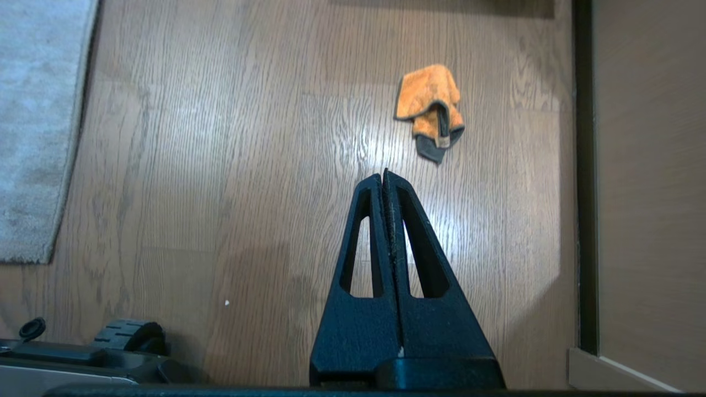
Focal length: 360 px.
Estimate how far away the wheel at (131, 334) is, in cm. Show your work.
Actual span ≈ 9.4 cm
Edge pixels: (100, 331), (165, 339)
Apparent span = √((165 − 100)² + (339 − 331)²) = 65 px
Depth = focal length × actual span ÷ apparent span = 360 × 9.4 ÷ 65 = 52.1 cm
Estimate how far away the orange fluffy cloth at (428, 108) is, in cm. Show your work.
Actual span ≈ 15.7 cm
Edge pixels: (413, 72), (446, 149)
Apparent span = √((446 − 413)² + (149 − 72)²) = 84 px
Depth = focal length × actual span ÷ apparent span = 360 × 15.7 ÷ 84 = 67.3 cm
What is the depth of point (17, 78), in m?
0.647
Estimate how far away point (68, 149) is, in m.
0.629
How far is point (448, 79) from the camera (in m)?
0.651
